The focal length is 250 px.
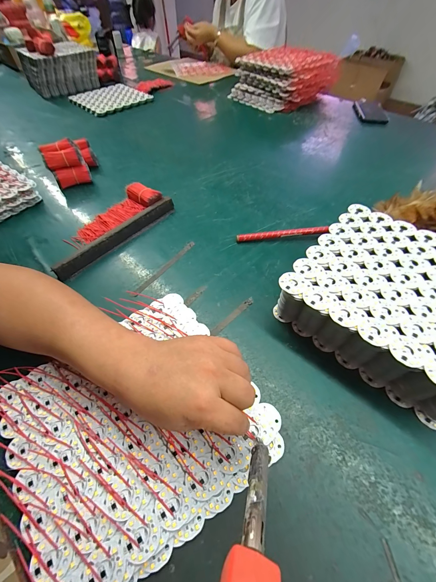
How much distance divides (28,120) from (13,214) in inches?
22.32

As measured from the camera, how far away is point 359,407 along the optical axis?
26.7 cm

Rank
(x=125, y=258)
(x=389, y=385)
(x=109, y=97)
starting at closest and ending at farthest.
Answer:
(x=389, y=385) < (x=125, y=258) < (x=109, y=97)

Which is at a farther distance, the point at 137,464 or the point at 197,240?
the point at 197,240

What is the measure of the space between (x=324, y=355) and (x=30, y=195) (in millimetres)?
601

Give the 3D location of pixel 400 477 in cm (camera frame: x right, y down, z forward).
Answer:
(16.9, 17.3, 23.1)

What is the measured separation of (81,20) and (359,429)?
244.4 cm

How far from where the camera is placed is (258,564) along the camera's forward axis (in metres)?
0.125

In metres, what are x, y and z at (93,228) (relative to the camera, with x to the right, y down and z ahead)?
(-0.223, -0.111, 0.445)

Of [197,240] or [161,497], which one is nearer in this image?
[161,497]

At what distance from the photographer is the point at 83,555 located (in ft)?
0.643

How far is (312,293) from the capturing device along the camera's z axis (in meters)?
0.273

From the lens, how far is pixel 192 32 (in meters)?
1.117

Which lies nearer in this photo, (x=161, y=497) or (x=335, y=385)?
(x=161, y=497)

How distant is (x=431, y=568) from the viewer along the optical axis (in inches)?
7.74

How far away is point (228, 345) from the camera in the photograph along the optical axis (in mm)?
240

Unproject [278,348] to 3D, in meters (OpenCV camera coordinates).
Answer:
(0.076, 0.072, 0.311)

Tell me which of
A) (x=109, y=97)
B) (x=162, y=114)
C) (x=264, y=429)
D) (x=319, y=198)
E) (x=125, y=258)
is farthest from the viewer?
(x=109, y=97)

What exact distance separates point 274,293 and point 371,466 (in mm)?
215

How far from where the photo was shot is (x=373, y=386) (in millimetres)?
281

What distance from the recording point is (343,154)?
0.627m

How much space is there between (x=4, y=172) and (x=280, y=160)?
61.0 centimetres

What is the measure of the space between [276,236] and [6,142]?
2.709 feet
